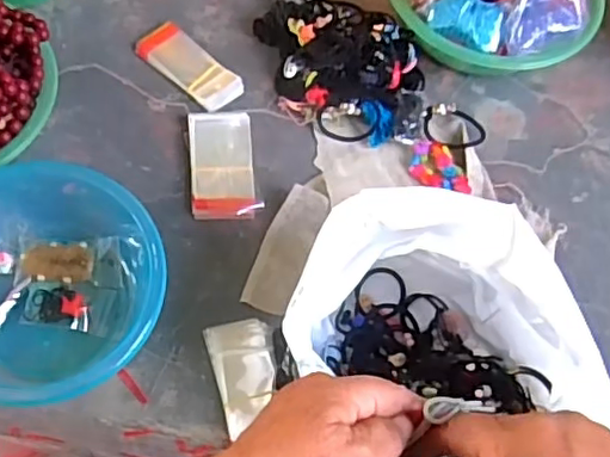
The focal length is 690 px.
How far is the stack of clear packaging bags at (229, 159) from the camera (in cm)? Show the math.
Endpoints: (224, 112), (224, 219)
True span ≈ 11.2 cm
Span in pixels = 219 - 112 = 107 px
Depth = focal length · true span / span in pixels = 690 · 11.2 / 107 = 72.2 cm
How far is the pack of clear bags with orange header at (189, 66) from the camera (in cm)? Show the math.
Endpoints: (147, 33), (231, 102)
True span ≈ 12.3 cm
Span in pixels = √((231 - 147)² + (102 - 33)²) = 109 px
Depth = focal length · true span / span in pixels = 690 · 12.3 / 109 = 77.9 cm
